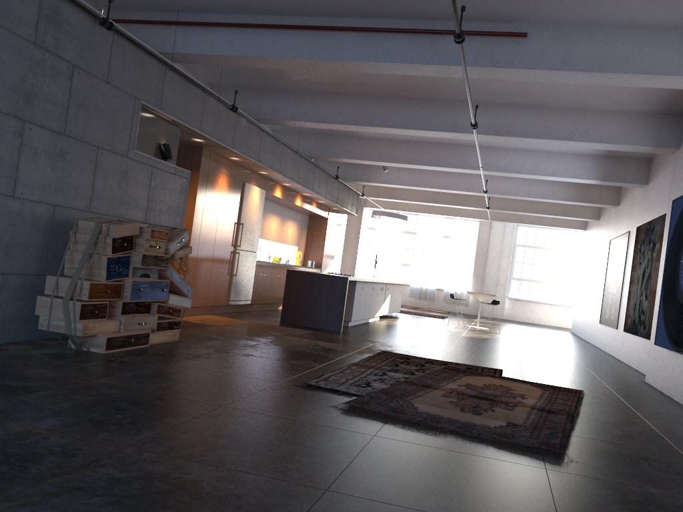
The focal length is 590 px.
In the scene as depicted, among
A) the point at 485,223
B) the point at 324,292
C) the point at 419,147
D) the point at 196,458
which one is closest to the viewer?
the point at 196,458

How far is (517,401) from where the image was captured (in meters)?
5.67

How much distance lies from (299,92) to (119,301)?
5.44 metres

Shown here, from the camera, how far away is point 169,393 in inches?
171

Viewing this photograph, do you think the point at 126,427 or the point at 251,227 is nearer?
the point at 126,427

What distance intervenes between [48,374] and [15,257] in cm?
156

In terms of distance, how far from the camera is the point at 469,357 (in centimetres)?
906

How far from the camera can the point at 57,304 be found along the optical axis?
5.39 m

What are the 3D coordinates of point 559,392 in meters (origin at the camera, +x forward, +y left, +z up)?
(6.61, -2.17, -1.38)

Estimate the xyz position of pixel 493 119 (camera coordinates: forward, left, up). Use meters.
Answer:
(9.26, -1.99, 2.34)

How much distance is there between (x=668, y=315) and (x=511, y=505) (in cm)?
614

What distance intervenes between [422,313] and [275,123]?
10900mm

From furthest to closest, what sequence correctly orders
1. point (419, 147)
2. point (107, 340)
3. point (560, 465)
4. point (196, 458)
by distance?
point (419, 147) > point (107, 340) > point (560, 465) > point (196, 458)

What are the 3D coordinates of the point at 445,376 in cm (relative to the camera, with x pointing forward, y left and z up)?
(668, -90, -121)

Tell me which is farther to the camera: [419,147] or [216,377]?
[419,147]

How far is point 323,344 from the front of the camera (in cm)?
829

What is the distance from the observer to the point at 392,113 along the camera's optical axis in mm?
9633

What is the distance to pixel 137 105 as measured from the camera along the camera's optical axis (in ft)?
22.4

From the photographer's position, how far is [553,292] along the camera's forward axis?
22.9m

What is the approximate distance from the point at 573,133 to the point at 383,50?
3.75m

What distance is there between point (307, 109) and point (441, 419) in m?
6.83

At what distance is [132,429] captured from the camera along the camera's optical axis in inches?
133

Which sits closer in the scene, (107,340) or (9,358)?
(9,358)
